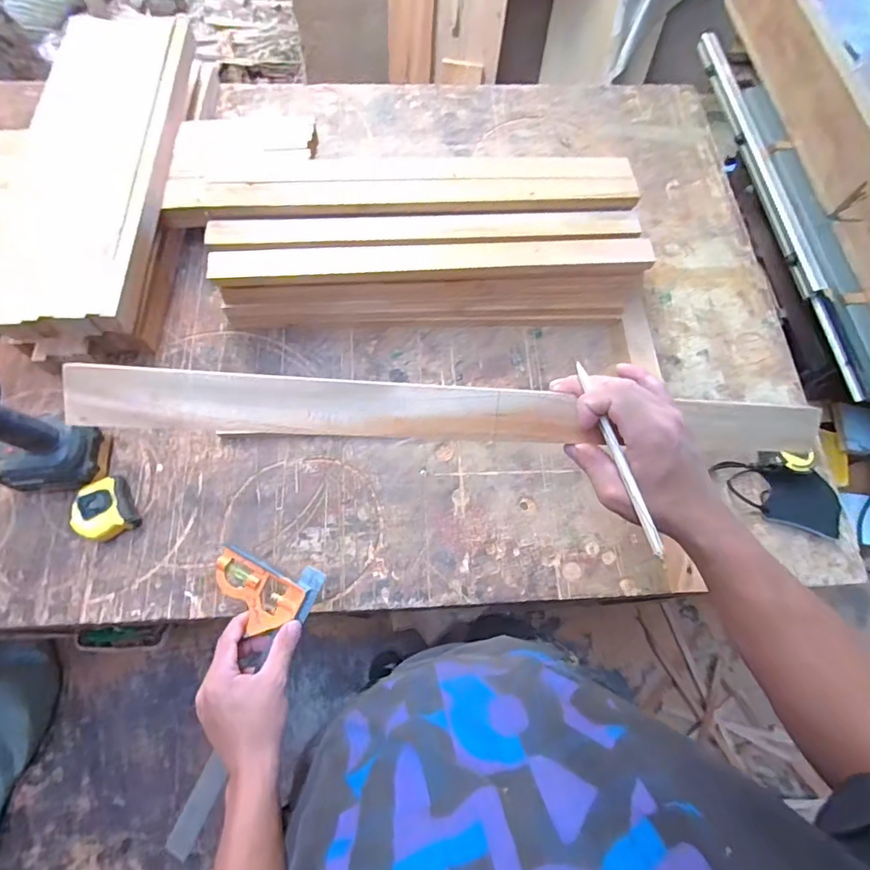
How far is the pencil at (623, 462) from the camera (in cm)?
35.3
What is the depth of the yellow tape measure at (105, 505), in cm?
61.5
